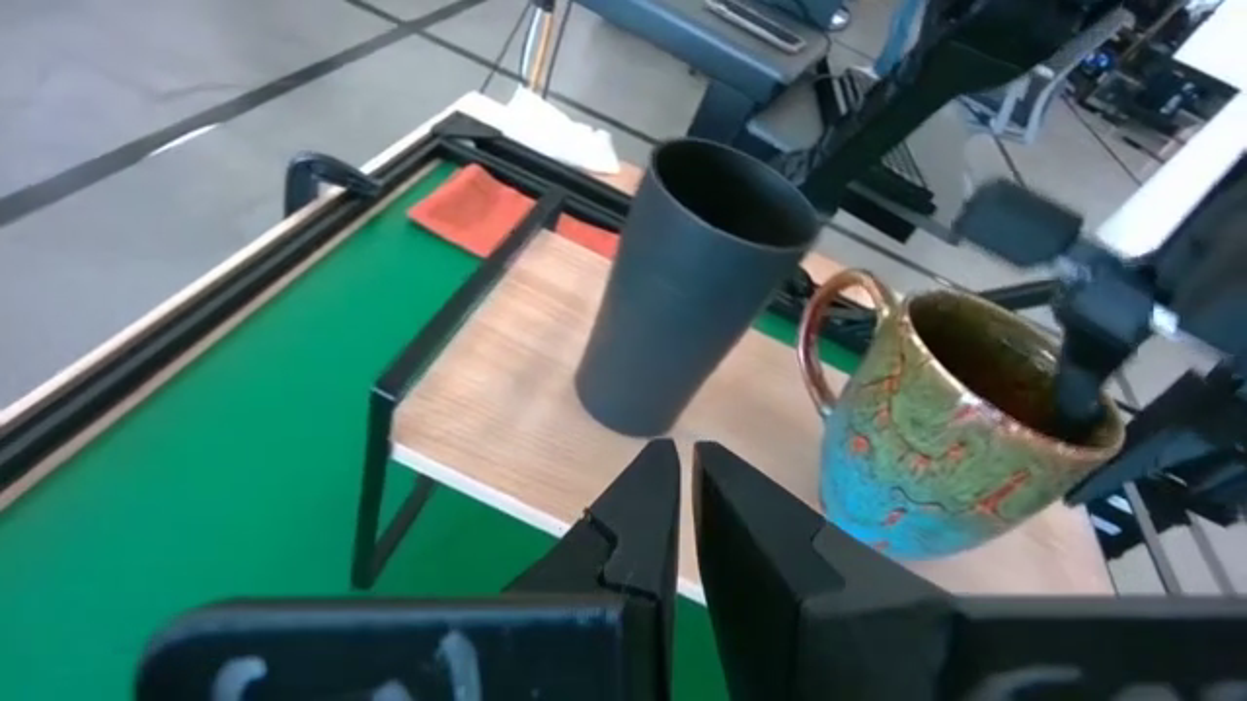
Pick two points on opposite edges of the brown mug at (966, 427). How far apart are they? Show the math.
Actual size ≈ 11.4 cm
Edge pixels: (948, 291), (982, 542)
Size in the image = √((982 - 948)² + (542 - 291)²) = 253 px
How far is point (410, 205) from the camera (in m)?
0.622
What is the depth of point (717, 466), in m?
0.092
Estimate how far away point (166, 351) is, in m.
0.419
